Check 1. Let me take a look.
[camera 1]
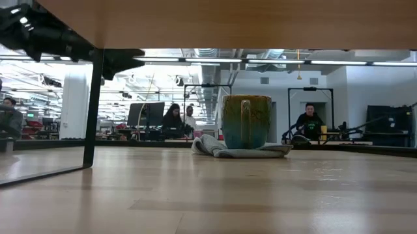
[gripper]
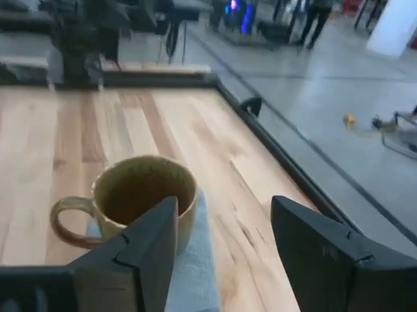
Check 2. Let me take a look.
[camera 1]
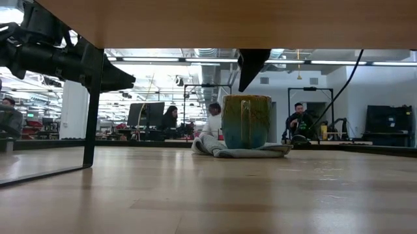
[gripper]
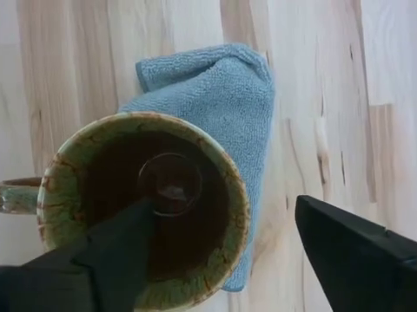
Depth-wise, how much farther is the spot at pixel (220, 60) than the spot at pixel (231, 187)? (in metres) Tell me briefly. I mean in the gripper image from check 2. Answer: 0.080m.
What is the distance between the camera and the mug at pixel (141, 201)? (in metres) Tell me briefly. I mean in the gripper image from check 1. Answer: About 0.333m from the camera.
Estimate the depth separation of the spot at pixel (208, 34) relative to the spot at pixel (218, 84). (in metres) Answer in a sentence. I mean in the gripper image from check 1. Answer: That's about 4.184m.
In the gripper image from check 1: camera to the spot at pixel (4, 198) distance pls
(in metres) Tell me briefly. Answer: 0.370m or so.
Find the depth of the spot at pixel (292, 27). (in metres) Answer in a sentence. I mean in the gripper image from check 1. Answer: The camera is 4.821m from the spot at pixel (292, 27).
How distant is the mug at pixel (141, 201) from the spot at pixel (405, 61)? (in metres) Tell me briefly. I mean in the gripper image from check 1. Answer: About 6.697m apart.
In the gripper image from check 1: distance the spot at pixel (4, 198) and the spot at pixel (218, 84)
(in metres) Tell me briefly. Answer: Roughly 0.591m in a straight line.
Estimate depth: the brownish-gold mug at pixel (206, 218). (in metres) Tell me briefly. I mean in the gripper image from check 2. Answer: Around 0.203m.
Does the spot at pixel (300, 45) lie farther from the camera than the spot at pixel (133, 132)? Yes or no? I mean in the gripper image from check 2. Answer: yes
